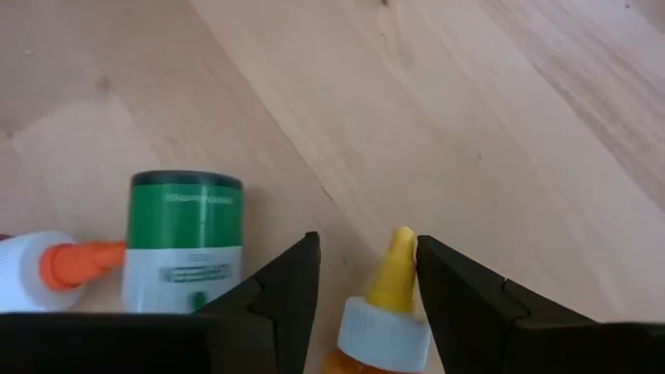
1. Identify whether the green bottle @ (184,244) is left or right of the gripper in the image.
Left.
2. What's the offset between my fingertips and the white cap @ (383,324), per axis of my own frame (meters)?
Right 0.004 meters, then down 0.016 meters, then back 0.017 meters.
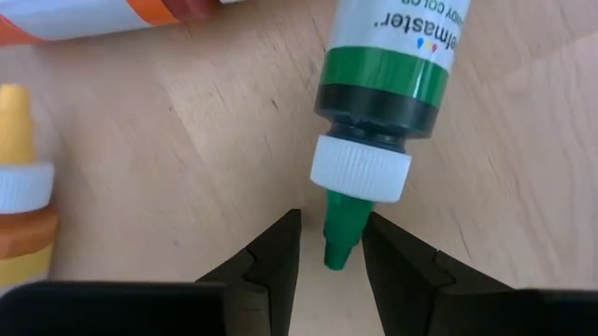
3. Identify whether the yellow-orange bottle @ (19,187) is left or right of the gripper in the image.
Left.
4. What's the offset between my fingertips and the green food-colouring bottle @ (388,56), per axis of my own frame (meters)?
Right 0.011 meters, then up 0.057 meters, then back 0.018 meters.
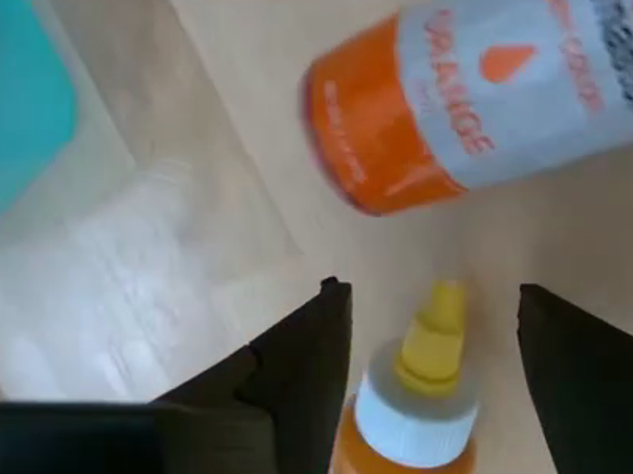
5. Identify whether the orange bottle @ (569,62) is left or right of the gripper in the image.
Right.
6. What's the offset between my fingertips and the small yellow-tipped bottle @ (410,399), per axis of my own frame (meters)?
Left 0.005 meters, then down 0.018 meters, then back 0.009 meters.
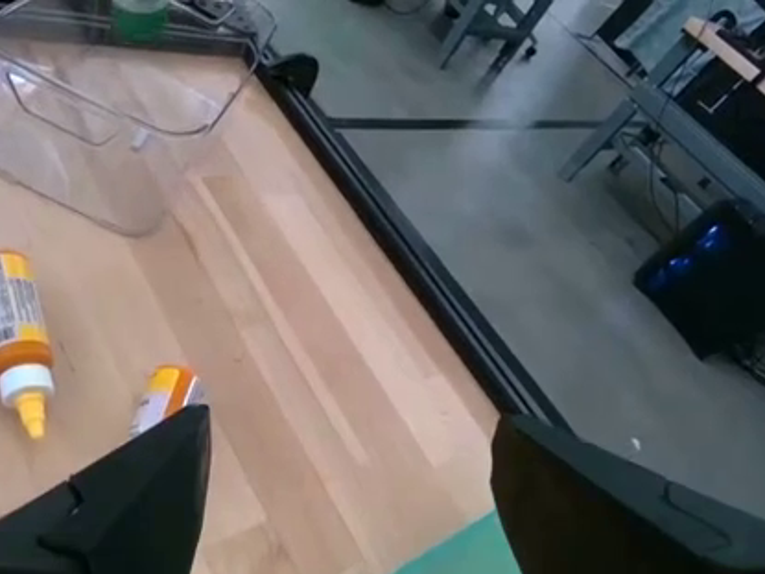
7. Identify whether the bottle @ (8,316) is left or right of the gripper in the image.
Left.
